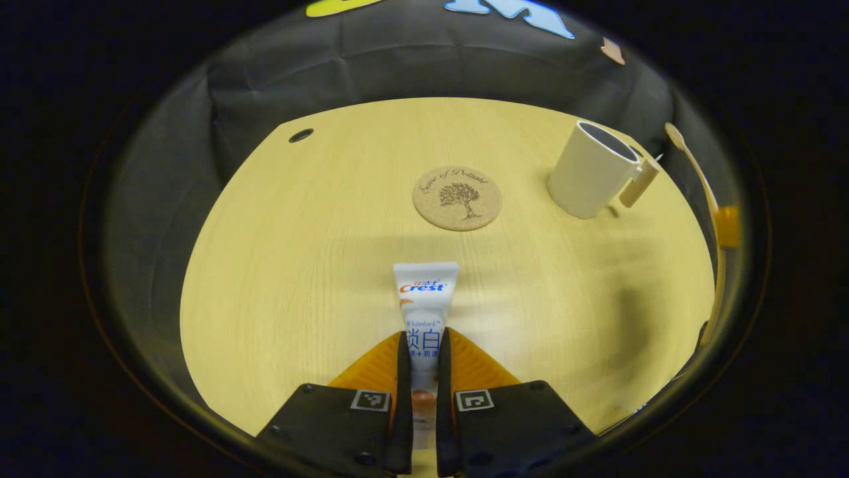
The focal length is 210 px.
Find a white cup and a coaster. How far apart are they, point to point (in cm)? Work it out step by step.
White cup: pixel (593, 147), depth: about 12.9 cm
Coaster: pixel (455, 191), depth: about 21.6 cm
Difference across the image: about 12.9 cm
Depth difference = 21.6 - 12.9 = 8.7 cm
Distance = sqrt(difference across the image^2 + depth difference^2) = sqrt(12.9^2 + 8.7^2) = 15.6 cm
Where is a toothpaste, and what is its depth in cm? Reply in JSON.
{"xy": [426, 281], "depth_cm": 13.8}
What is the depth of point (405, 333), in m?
0.12
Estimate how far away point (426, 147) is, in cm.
26.0
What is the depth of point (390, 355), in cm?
9.6
